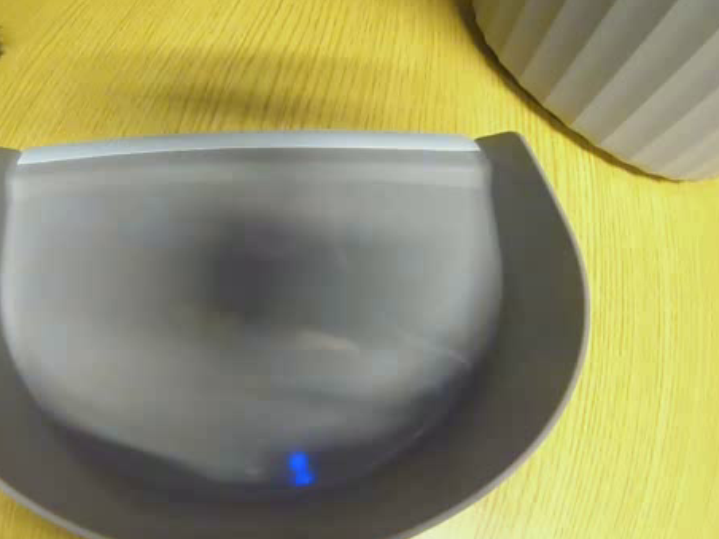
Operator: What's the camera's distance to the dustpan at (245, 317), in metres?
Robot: 0.158 metres.
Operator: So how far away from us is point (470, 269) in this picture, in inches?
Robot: 6.9 inches.
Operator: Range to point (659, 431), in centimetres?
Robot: 17.8 centimetres.
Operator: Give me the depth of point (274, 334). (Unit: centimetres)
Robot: 15.8 centimetres.
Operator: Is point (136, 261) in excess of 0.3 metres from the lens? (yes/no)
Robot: No.
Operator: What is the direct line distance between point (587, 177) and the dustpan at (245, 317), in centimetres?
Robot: 16.7 centimetres.
